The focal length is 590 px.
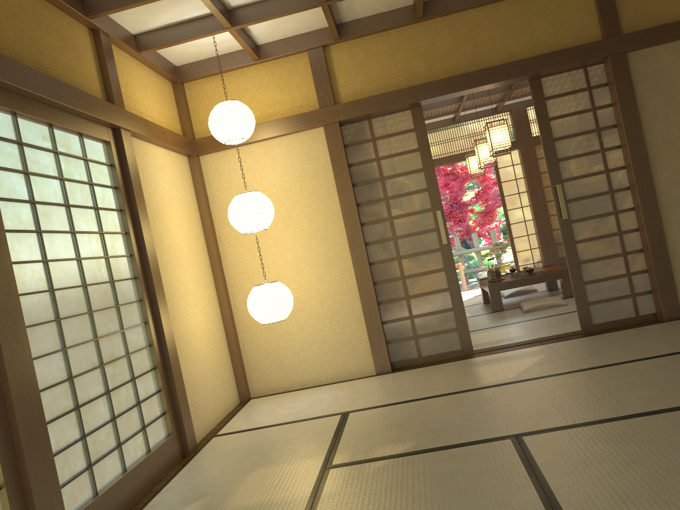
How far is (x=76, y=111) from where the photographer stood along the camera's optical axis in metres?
3.41

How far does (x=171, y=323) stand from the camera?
4.18 metres

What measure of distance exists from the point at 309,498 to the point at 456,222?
12113 millimetres

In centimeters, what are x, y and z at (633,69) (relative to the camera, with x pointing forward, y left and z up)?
(485, -242, 153)

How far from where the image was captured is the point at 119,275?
3.64 metres

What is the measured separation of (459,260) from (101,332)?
10465mm

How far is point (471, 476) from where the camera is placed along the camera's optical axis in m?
2.64

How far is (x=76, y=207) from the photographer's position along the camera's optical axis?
3.31m

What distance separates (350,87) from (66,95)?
2.52 m

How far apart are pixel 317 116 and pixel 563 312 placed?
3307mm

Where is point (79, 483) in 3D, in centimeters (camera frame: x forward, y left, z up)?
(283, 125, -110)

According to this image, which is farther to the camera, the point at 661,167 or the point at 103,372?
the point at 661,167

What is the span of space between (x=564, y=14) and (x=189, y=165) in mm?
3441

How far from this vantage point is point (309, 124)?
5.12 metres

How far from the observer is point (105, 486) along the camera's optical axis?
303 cm

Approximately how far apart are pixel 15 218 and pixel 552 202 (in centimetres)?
902

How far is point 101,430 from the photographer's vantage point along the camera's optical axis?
3.10m

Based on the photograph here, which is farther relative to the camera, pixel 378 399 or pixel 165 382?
pixel 378 399

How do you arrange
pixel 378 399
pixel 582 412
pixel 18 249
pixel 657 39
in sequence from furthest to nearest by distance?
pixel 657 39
pixel 378 399
pixel 582 412
pixel 18 249

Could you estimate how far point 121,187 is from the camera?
384cm

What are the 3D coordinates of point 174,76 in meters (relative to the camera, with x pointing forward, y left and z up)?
(5.14, 1.44, 1.56)

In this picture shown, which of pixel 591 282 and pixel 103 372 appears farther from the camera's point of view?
pixel 591 282

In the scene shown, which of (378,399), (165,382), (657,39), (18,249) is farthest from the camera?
(657,39)
